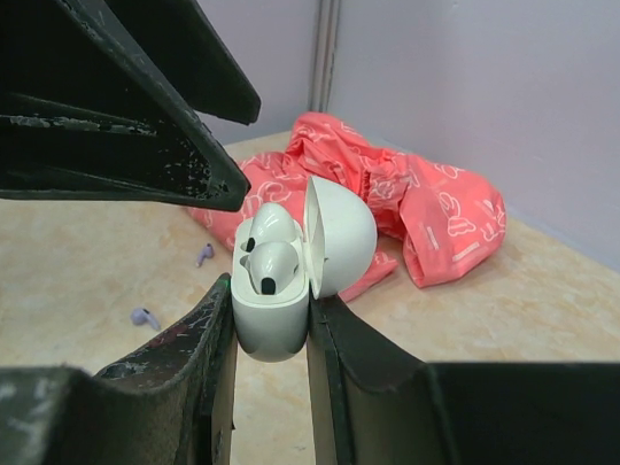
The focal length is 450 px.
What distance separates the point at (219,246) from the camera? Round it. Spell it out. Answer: fifty-five centimetres
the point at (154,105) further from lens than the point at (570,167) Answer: nope
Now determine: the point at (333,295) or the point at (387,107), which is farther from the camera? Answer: the point at (387,107)
